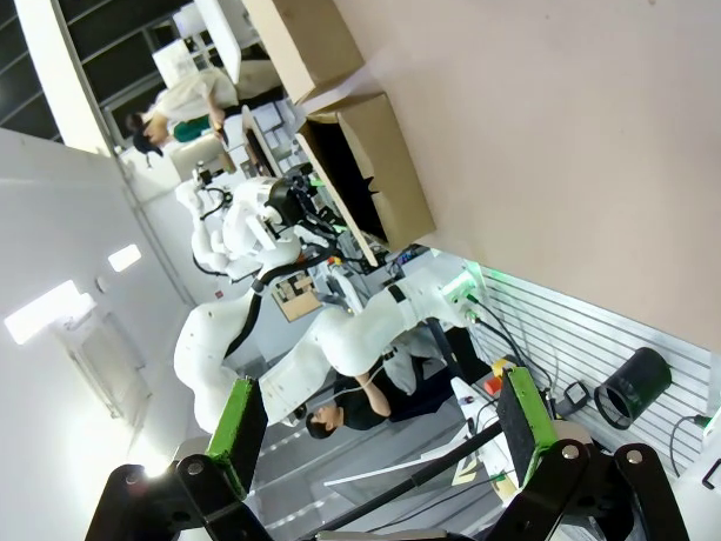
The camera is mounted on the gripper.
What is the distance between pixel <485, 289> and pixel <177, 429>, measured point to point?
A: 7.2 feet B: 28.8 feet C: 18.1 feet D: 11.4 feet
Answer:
D
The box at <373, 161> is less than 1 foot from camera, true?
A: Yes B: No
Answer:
B
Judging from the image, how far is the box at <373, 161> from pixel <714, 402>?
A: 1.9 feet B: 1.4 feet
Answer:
A
